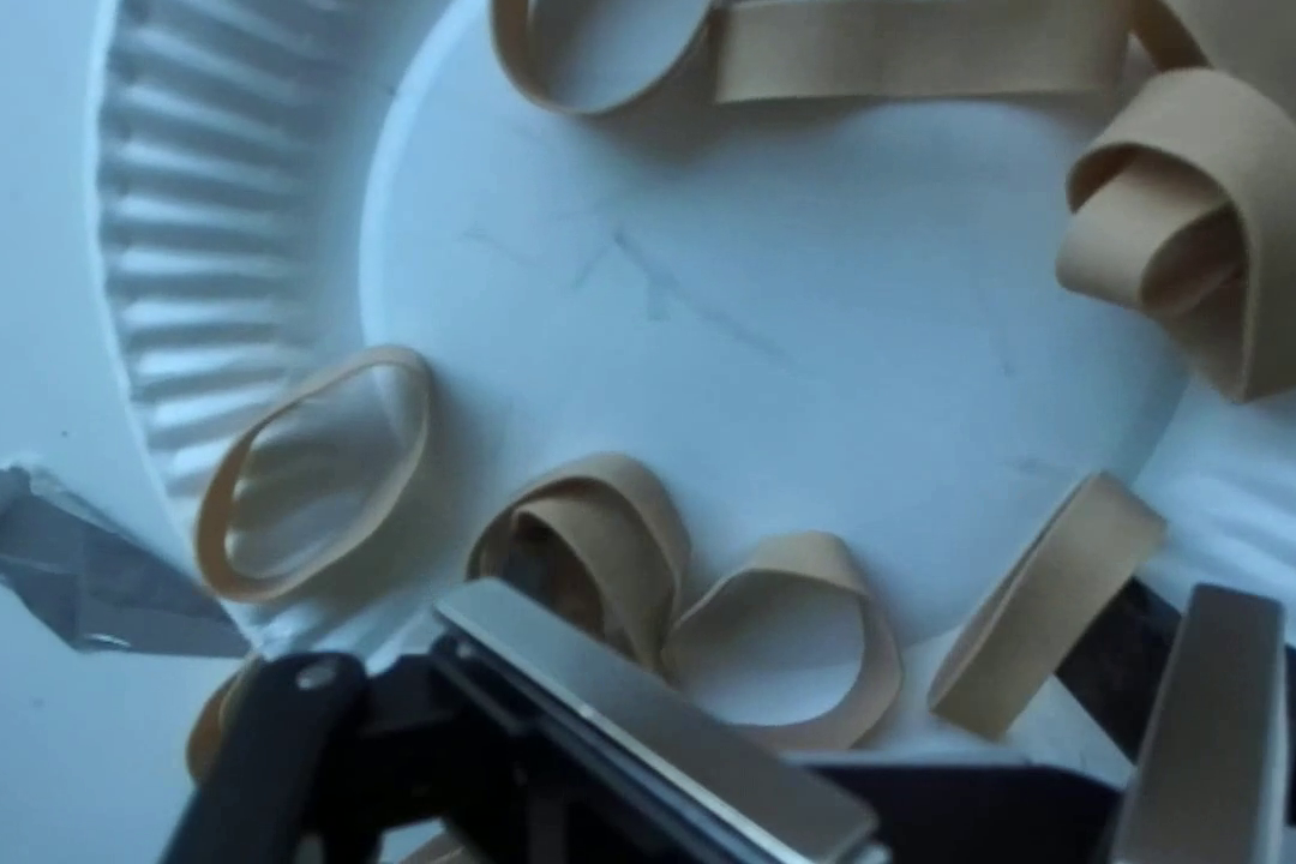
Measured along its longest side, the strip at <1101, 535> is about 4.9 centimeters.
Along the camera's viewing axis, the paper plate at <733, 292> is 15.1 centimeters out.
